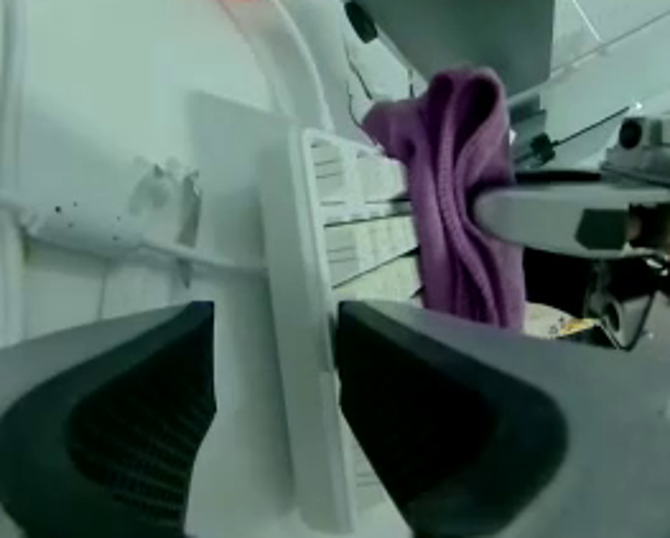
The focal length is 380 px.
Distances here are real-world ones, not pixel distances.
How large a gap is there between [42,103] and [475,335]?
126mm

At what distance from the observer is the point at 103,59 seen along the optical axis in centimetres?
9.6

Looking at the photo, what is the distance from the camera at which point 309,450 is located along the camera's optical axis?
129mm

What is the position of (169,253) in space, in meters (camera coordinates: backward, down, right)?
(-0.111, -0.003, -0.049)

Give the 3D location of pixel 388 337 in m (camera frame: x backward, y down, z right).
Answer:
(-0.104, 0.018, 0.014)

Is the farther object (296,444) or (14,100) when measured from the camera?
(296,444)

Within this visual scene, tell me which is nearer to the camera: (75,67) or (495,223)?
(75,67)

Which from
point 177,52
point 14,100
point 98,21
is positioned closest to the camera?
point 14,100

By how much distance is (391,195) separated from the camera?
0.168 m

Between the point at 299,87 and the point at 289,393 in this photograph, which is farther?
the point at 299,87

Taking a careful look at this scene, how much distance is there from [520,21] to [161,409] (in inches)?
25.01

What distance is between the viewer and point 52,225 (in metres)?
0.071

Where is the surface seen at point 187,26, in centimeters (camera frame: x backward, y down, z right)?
(-13.4, -10.1, -6.4)

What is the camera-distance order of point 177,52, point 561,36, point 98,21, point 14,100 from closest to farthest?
point 14,100
point 98,21
point 177,52
point 561,36

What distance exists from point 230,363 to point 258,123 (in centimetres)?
10.7

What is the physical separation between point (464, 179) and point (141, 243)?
14.9 centimetres

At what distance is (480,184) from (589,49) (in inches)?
37.22

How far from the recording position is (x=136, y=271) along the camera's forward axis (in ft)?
0.338

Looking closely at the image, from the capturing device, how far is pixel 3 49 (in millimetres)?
66

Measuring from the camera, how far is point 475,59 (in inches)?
22.59

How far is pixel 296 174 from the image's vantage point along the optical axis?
0.382 feet

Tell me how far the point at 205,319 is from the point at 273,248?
0.030 m

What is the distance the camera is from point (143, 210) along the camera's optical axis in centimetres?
10.8
